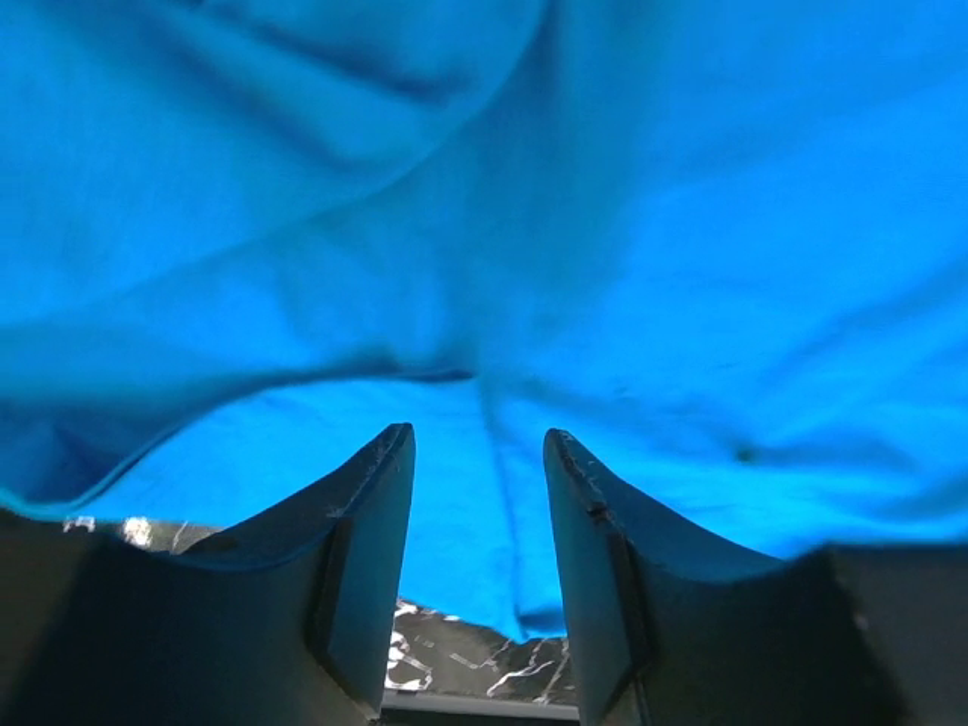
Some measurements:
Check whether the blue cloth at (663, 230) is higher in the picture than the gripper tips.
Yes

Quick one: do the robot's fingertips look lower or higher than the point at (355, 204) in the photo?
Lower

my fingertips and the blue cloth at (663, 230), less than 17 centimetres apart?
Yes

